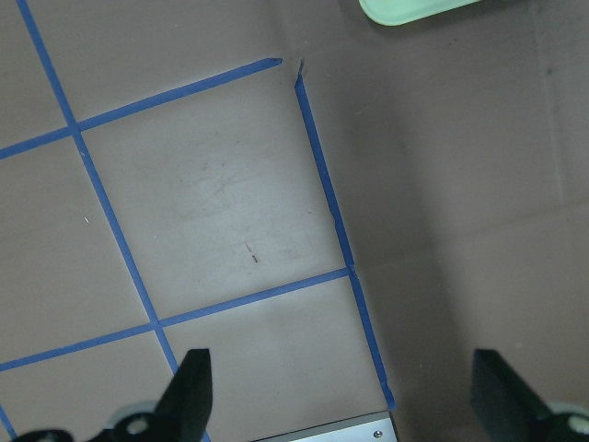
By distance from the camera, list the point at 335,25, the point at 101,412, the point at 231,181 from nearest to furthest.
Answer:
the point at 335,25, the point at 231,181, the point at 101,412

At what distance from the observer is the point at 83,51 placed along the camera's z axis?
439mm

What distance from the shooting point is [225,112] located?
0.451m

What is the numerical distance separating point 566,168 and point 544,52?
122mm

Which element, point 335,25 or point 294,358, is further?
point 294,358

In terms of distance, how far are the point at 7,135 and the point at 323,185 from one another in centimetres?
34.6

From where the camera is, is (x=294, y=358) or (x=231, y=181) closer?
(x=231, y=181)

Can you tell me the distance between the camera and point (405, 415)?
1.769 feet

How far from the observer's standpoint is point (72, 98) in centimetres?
45.1

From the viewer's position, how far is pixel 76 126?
1.505 feet

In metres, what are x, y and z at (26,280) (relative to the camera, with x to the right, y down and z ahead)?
(-0.326, 0.071, 0.506)

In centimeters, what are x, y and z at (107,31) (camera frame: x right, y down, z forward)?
(-19.7, -19.1, 43.4)

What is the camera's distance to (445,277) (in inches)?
19.40

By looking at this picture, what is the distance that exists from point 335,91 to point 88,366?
0.444 meters

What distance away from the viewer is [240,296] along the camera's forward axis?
505mm

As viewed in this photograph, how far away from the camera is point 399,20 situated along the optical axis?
16.65 inches

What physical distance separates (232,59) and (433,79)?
206 mm

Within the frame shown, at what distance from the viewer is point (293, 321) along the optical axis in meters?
0.511

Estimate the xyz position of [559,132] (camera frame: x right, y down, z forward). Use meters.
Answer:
(0.269, -0.093, 0.449)

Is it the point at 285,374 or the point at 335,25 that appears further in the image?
the point at 285,374

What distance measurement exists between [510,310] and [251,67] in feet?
1.308

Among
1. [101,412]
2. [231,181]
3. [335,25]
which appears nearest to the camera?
[335,25]

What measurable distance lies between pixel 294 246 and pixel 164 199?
15.3cm
